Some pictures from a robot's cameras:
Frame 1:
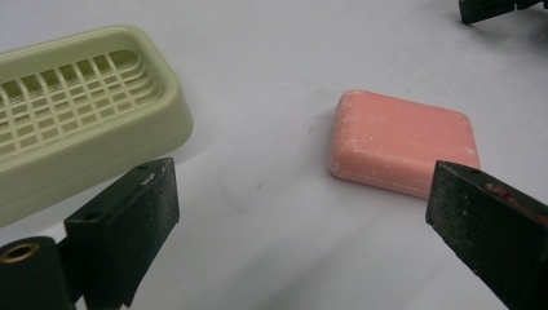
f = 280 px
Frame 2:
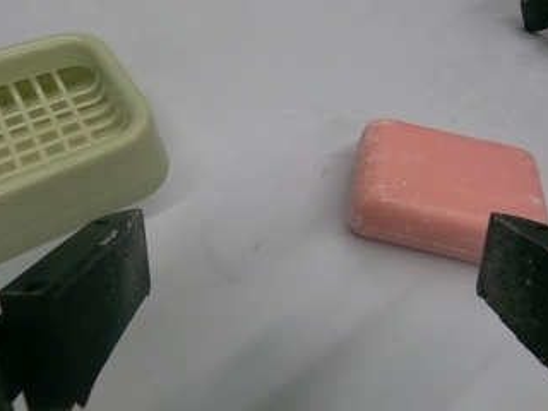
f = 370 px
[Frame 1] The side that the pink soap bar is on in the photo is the right.
